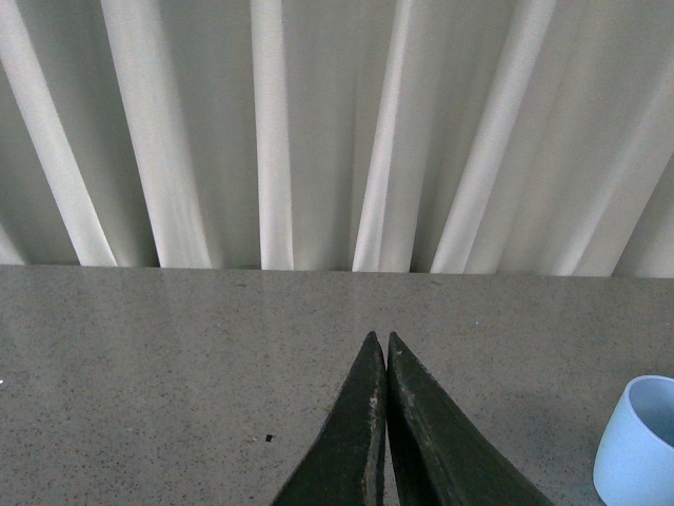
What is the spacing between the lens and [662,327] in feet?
1.74

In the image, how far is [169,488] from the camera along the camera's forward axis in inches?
13.37

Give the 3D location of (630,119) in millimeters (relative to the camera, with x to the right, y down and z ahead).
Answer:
(353, -167, 499)

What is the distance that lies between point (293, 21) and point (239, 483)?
43.6 centimetres

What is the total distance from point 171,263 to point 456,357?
420 millimetres

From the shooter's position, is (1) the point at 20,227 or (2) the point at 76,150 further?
(1) the point at 20,227

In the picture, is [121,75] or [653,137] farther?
[653,137]

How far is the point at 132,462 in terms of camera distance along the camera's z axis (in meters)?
0.36

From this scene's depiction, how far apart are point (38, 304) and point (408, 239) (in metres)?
0.50

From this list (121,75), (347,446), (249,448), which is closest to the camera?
(347,446)

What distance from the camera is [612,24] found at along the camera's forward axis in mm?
451

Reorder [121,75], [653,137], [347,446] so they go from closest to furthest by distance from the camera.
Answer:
[347,446] → [121,75] → [653,137]

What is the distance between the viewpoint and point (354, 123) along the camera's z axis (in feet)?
1.74

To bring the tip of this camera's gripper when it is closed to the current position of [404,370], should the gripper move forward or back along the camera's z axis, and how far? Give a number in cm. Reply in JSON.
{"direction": "back", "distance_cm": 1.9}

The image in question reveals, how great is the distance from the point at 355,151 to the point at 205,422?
365 millimetres

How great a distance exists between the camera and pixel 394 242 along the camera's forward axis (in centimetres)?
59.0

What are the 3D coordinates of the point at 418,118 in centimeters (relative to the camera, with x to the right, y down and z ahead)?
(9.5, -16.1, 48.2)

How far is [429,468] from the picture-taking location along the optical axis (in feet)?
0.21

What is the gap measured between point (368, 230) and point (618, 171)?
0.33 meters

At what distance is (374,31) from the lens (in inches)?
18.42

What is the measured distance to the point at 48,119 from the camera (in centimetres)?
48.1

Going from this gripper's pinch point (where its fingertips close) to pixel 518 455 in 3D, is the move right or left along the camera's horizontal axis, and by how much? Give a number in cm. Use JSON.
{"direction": "right", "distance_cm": 15.5}

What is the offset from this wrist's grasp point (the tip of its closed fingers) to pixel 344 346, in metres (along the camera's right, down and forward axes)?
(0.001, 0.080, 0.387)

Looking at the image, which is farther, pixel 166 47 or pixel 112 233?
pixel 112 233

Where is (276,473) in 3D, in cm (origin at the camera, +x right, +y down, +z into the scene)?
(-5.1, 18.1, 35.3)

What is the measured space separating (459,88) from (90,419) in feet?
1.73

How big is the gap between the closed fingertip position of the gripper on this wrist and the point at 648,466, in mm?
306
